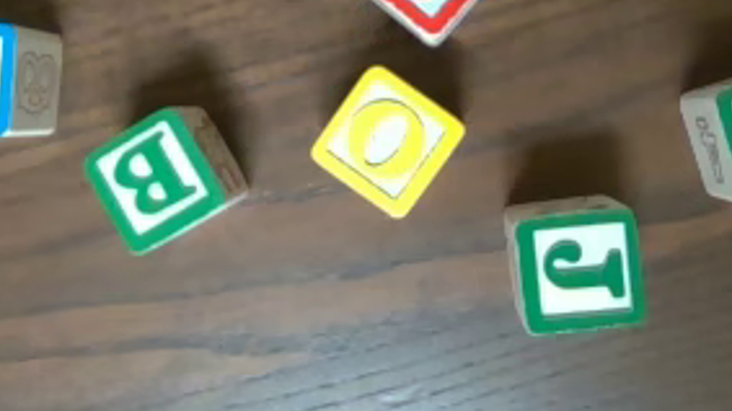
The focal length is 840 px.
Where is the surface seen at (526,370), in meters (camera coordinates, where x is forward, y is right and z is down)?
(0.250, 0.047, 0.048)

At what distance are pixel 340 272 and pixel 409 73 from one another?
0.204 ft

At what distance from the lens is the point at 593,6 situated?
23.9cm

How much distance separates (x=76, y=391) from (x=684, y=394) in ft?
0.600

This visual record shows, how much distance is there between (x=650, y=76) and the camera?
0.786 ft

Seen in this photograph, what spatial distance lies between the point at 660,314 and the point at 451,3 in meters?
0.110

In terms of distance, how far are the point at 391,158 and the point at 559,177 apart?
57 mm

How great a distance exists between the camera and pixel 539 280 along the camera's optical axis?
216mm

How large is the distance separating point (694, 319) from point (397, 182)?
0.325ft

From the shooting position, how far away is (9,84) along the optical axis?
0.221m

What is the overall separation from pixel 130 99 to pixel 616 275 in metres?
0.147

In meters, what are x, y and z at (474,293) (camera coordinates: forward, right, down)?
(0.249, 0.032, 0.026)

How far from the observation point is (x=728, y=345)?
0.246 m

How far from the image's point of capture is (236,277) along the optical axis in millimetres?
253

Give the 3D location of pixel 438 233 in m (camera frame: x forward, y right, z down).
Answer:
(0.248, 0.021, 0.008)

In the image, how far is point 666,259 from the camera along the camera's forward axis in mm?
245

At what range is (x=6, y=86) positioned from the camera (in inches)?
8.69

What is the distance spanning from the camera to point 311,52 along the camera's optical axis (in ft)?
0.803
